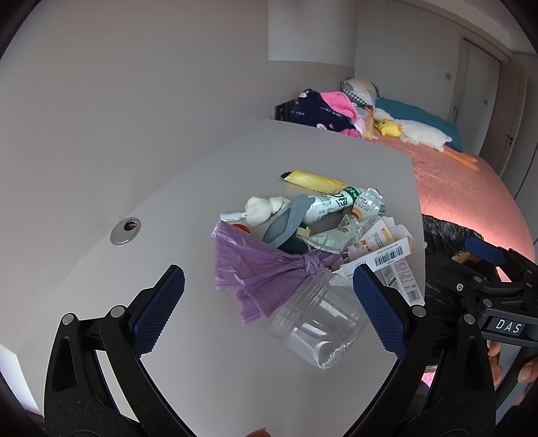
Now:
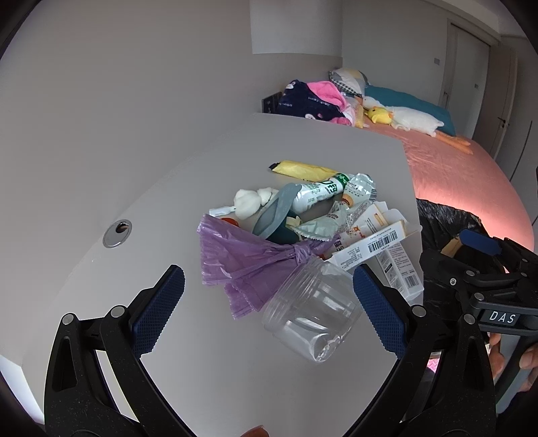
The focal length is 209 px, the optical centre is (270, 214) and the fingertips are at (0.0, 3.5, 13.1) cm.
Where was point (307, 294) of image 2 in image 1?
[314, 303]
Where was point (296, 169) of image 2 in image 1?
[307, 180]
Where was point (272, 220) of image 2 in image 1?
[284, 230]
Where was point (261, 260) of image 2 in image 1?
[273, 269]
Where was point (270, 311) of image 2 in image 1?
[280, 319]
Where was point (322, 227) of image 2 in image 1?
[333, 240]
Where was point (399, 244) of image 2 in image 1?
[404, 260]
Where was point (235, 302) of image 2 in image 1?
[246, 307]
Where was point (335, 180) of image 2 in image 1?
[345, 193]
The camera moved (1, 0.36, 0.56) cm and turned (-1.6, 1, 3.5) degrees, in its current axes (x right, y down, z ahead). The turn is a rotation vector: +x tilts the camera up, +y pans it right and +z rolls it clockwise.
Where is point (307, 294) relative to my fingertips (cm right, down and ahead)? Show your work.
Same point in image 1: (314, 303)
Lens distortion: too large to triangulate
Depth: about 14.3 cm
Right of the camera: about 2.7 cm
Down from the camera: about 5.8 cm
From the fingertips = (right, down, depth) - fingertips = (2.7, 5.8, 14.3) - (0.0, 3.5, 13.1) = (2.7, 2.3, 1.2) cm
Would closing now pinch that exact spot? no
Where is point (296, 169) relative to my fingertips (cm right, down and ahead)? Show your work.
Same point in image 1: (307, 180)
Lens distortion: small
Without the rotation = (307, 180) rotated by (1.6, -1, -3.5) degrees = (301, 172)
Parallax in x = 301 - 296 = 5 px, too small to triangulate
Depth: about 36.2 cm
Right of the camera = (x - centre x) * depth / focal length = (296 - 270) * 36.2 / 209 = 4.5 cm
Down from the camera = (y - centre y) * depth / focal length = (169 - 214) * 36.2 / 209 = -7.8 cm
From the fingertips = (right, down, depth) - fingertips = (4.5, -7.8, 36.2) - (0.0, 3.5, 13.1) = (4.5, -11.3, 23.1) cm
Would closing now pinch that exact spot? no
